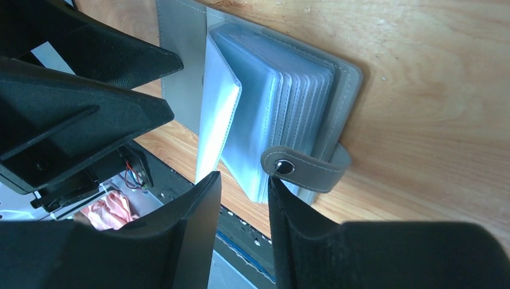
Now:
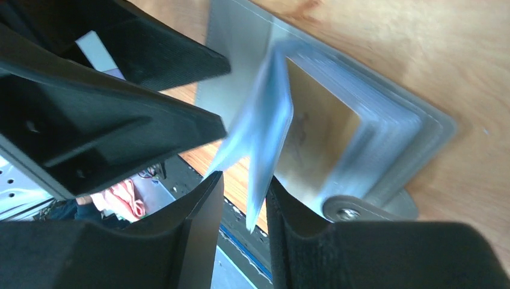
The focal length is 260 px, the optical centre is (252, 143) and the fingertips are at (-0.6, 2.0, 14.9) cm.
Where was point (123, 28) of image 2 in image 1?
[75, 36]
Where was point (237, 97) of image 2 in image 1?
[196, 90]
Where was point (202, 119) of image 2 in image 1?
[147, 103]
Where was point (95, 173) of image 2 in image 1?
[54, 165]
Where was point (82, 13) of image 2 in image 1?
[35, 27]
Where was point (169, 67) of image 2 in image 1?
[124, 69]
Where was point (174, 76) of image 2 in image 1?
[130, 77]
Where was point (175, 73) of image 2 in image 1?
[132, 74]
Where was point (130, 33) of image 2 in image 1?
[82, 40]
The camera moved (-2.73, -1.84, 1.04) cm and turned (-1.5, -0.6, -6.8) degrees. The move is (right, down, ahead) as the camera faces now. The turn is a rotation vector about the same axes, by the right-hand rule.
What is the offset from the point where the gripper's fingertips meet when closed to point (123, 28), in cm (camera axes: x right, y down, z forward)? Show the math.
Match in image 1: (75, 36)
Lens distortion: small
Corrected for the turn = (75, 36) rotated by (1.5, 0.6, 6.8) degrees = (91, 8)
Shift in x = 91 - 123 = -32 px
Pixels from centre = 91 - 252 = -161 px
Depth = (focal length × move right - pixels from centre × move ahead) / shift = (260 × (-2.73) - (-161) × 1.04) / (-32) = (-709.8 - (-167.44)) / (-32) = -542.36 / (-32) = 16.9 cm
Right of the camera ≈ -8.5 cm
Down from the camera ≈ -7.6 cm
Offset = (right, down, depth) - fingertips = (-8.5, -7.6, 16.9) - (-0.6, 2.0, 14.9) = (-7.9, -9.6, 2.0) cm
Would closing now pinch that exact spot? no
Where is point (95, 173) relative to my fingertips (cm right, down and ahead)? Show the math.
Match in image 1: (54, 165)
Lens distortion: small
Corrected for the turn = (54, 165) rotated by (1.5, 0.6, 6.8) degrees = (58, 135)
Shift in y = 135 - 173 = -38 px
Pixels from centre = 135 - 143 = -8 px
Depth = (focal length × move down - pixels from centre × move ahead) / shift = (260 × (-1.84) - (-8) × 1.04) / (-38) = (-478.4 - (-8.32)) / (-38) = -470.08 / (-38) = 12.4 cm
Right of the camera = (x - centre x) × depth / focal length = (95 - 252) × 12.4 / 260 = -7.5 cm
Down from the camera = (y - centre y) × depth / focal length = (173 - 143) × 12.4 / 260 = 1.4 cm
Offset = (right, down, depth) - fingertips = (-7.5, 1.4, 12.4) - (-0.6, 2.0, 14.9) = (-6.9, -0.6, -2.5) cm
Would closing now pinch that exact spot? no
